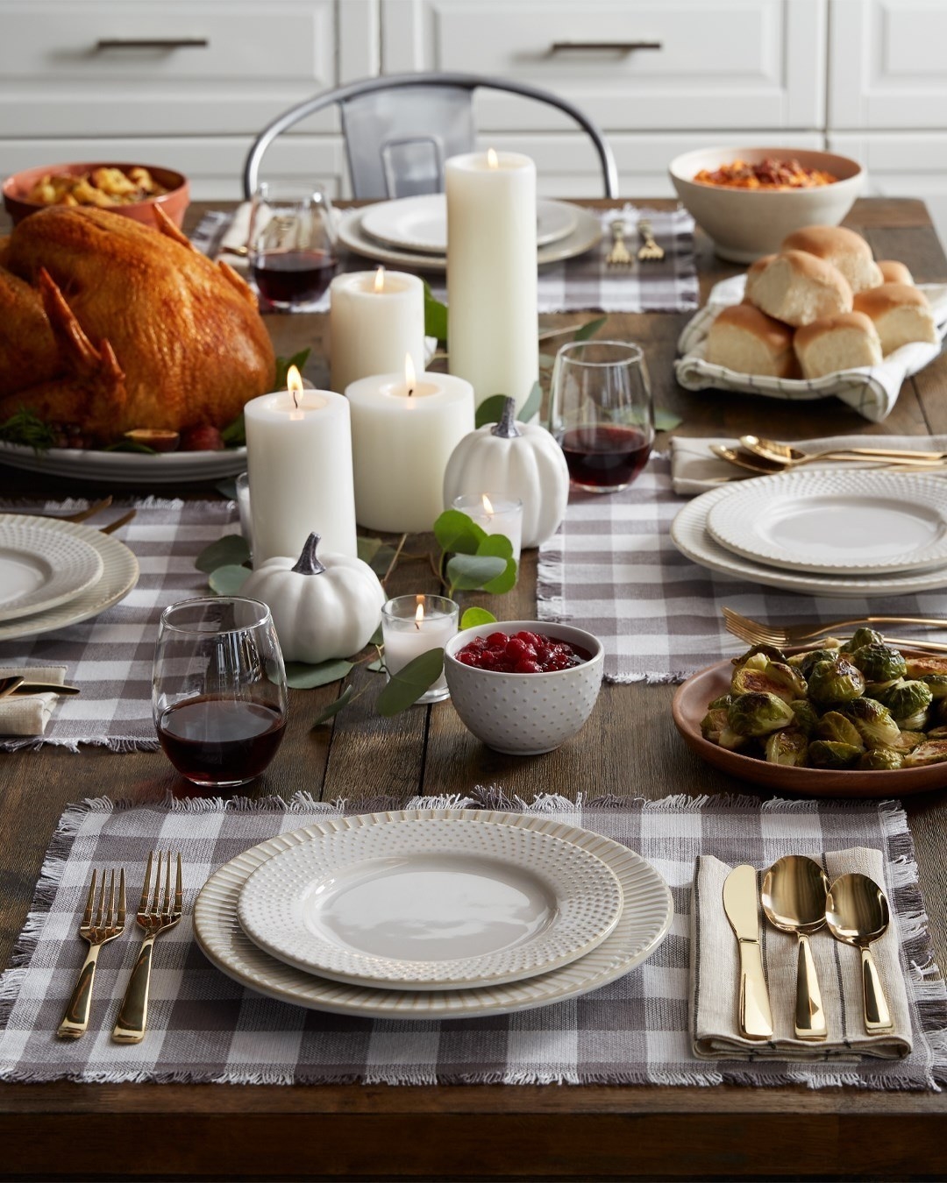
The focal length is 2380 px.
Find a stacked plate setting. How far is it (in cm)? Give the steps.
Location: (432, 912)
Edge pixels: (195, 919), (670, 909)
Span in pixels = √((670 − 195)² + (919 − 909)²) = 475 px
Real span ≈ 26.4 cm
Distance = focal length × real span ÷ span in pixels = 2380 × 26.4 ÷ 475 = 132.3 cm
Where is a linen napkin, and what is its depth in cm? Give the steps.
Location: (783, 977)
Edge pixels: (693, 952), (908, 1008)
Span in pixels = √((908 − 693)² + (1008 − 952)²) = 222 px
Real span ≈ 12.0 cm
Distance = focal length × real span ÷ span in pixels = 2380 × 12.0 ÷ 222 = 128.6 cm
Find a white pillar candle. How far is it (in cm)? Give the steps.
Location: (491, 273)
Edge pixels: (489, 152), (496, 392)
Span in pixels = √((496 − 489)² + (392 − 152)²) = 240 px
Real span ≈ 20.2 cm
Distance = focal length × real span ÷ span in pixels = 2380 × 20.2 ÷ 240 = 200.3 cm
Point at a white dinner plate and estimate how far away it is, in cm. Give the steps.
Location: (436, 1004)
Edge pixels: (198, 940), (670, 923)
Span in pixels = √((670 − 198)² + (940 − 923)²) = 472 px
Real span ≈ 25.6 cm
Distance = focal length × real span ÷ span in pixels = 2380 × 25.6 ÷ 472 = 129.1 cm
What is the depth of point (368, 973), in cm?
126.2
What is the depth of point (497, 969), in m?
1.266
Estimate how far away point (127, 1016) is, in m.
1.277
